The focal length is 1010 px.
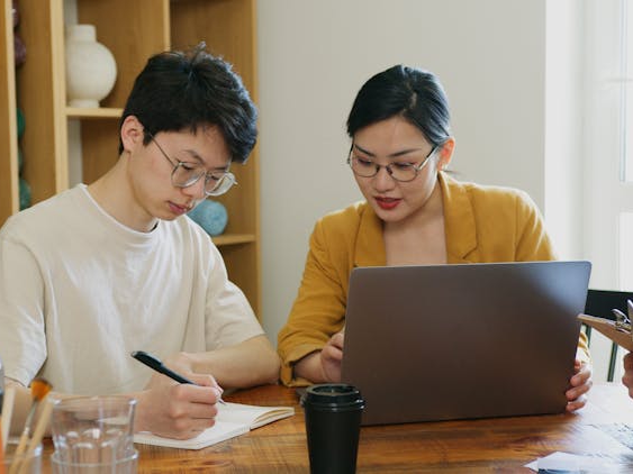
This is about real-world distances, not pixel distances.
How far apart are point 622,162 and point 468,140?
1.71ft

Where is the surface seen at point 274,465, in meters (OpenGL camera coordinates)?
(-0.05, -0.30, -1.33)

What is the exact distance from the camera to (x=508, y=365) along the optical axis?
1549 millimetres

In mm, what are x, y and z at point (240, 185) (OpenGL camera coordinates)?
(-263, 176, -3482)

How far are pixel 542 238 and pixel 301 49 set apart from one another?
59.1 inches

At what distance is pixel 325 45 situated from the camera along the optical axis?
3342 millimetres

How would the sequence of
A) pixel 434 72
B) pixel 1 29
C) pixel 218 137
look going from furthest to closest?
pixel 434 72, pixel 1 29, pixel 218 137

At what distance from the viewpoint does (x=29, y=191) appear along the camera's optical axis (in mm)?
2760

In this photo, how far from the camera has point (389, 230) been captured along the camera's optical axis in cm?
219

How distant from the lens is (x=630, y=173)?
323 centimetres

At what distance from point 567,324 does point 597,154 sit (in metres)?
1.82

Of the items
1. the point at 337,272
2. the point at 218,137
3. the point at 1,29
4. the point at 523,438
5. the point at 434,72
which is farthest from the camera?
the point at 434,72

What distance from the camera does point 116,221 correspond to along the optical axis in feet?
6.14

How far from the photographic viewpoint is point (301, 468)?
1310mm

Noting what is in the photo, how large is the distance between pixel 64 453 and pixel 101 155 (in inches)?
88.7

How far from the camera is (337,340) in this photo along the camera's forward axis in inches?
66.6

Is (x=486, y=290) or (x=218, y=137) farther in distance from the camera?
(x=218, y=137)

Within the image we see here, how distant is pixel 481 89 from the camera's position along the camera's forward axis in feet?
10.1

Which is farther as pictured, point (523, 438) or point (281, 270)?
point (281, 270)

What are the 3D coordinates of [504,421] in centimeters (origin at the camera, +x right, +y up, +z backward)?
(29, -29, -156)

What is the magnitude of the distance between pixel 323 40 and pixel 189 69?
156cm

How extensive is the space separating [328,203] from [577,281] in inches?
75.0

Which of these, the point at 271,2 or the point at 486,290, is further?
the point at 271,2
